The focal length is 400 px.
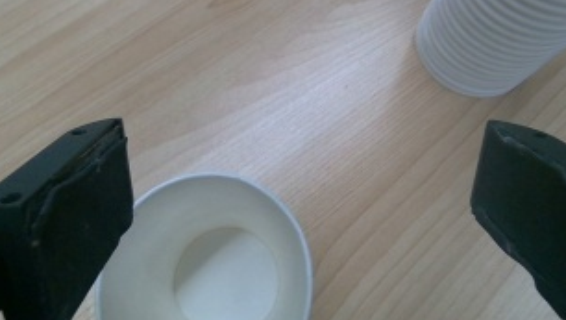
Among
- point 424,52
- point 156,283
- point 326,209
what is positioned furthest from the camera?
point 424,52

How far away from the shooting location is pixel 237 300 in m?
0.206

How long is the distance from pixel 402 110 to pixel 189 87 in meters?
0.128

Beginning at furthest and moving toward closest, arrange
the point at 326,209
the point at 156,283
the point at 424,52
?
the point at 424,52 > the point at 326,209 > the point at 156,283

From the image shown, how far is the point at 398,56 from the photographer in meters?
0.249

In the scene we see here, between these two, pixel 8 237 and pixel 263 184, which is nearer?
pixel 8 237

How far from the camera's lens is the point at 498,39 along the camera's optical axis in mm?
193

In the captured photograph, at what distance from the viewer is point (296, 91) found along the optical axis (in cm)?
24.0

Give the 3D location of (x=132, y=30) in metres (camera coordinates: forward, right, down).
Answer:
(0.249, -0.095, -0.082)

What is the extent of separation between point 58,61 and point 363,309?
0.745 ft

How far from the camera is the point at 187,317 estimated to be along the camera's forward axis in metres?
0.203

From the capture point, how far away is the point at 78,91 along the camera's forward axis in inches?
9.29

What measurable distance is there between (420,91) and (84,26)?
0.214 metres

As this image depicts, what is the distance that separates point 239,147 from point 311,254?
0.234 feet

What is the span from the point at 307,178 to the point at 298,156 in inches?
0.54

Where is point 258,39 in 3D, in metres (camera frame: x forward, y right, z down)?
(0.249, -0.016, -0.076)

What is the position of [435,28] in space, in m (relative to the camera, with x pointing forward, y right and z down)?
(0.224, 0.086, -0.074)

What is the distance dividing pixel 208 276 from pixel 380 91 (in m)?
0.144

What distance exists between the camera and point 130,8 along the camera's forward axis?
253 millimetres

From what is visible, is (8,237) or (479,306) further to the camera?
(479,306)

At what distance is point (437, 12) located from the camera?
218 mm

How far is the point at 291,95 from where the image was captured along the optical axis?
0.784 ft

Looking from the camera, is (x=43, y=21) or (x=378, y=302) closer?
(x=378, y=302)
